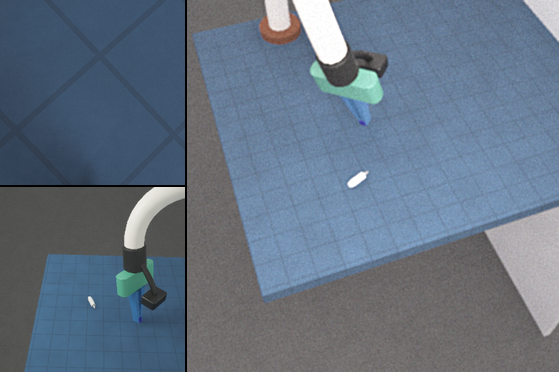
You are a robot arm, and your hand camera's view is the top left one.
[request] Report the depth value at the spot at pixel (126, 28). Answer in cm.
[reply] It's about 11.8 cm away.
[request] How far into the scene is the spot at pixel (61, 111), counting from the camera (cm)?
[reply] Approximately 11.1 cm.
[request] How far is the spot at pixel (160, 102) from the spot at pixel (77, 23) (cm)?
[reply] ~4.9 cm
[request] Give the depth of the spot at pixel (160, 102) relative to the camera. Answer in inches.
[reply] Close to 4.4 in.
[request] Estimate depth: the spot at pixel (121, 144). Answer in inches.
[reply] Depth: 4.3 in.
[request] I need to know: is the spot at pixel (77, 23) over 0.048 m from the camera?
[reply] yes
